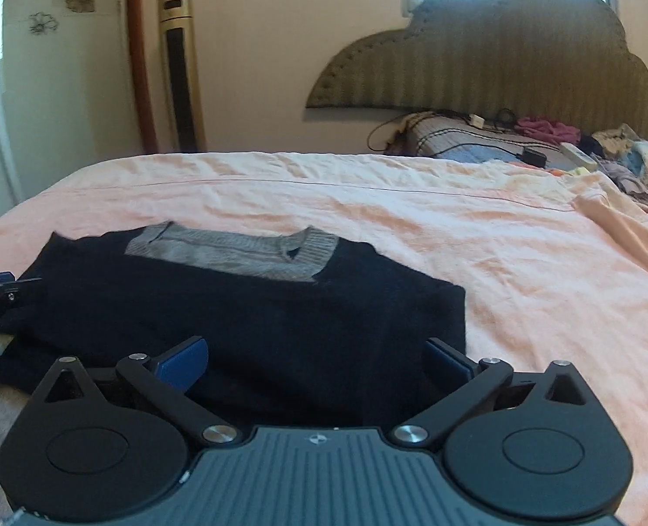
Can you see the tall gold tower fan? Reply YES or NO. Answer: YES
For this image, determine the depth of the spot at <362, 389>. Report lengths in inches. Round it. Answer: 6
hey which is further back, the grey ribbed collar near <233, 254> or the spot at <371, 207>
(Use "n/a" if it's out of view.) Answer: spot at <371, 207>
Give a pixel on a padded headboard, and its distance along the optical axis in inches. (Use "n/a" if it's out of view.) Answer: <495, 59>, 38 inches
